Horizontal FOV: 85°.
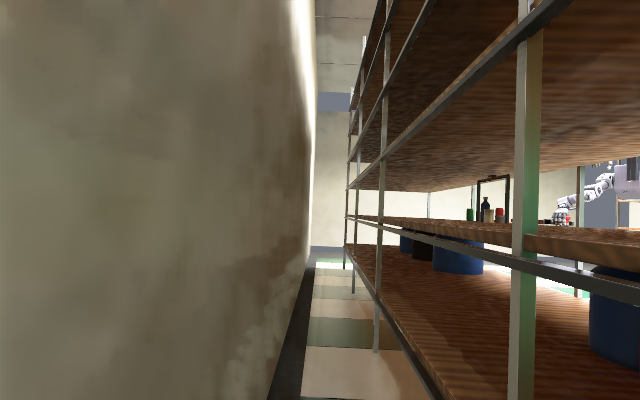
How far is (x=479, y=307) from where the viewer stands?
1765mm

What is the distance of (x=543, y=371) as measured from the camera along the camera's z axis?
104.4 cm

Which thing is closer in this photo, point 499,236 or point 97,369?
point 97,369

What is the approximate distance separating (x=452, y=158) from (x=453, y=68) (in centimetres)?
52.8

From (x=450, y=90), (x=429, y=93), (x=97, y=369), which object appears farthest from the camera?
(x=429, y=93)

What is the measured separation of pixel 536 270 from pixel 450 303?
1.412 metres

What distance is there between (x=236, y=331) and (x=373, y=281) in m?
1.536

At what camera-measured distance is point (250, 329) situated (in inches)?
42.97

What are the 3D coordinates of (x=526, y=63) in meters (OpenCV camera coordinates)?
(0.358, -0.237, 0.612)

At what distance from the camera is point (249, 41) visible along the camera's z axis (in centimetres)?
89.8

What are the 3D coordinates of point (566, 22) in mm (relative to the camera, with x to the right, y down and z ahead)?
(429, -309, 615)

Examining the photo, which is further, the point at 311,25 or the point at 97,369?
the point at 311,25

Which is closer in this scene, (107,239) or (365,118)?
(107,239)

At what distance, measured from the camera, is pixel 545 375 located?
1.018m

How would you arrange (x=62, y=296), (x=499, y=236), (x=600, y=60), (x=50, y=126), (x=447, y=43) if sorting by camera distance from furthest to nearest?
(x=447, y=43) > (x=600, y=60) > (x=499, y=236) > (x=62, y=296) > (x=50, y=126)

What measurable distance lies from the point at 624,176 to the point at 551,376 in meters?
2.305

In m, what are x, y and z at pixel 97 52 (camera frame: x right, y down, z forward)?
(-0.197, -0.130, 0.312)

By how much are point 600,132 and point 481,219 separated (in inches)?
47.43

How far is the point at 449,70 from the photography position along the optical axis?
180.0 centimetres

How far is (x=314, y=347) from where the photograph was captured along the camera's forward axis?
2.145 meters

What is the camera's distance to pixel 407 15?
79.91 inches

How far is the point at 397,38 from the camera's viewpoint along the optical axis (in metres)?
2.299

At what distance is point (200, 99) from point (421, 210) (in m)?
8.404
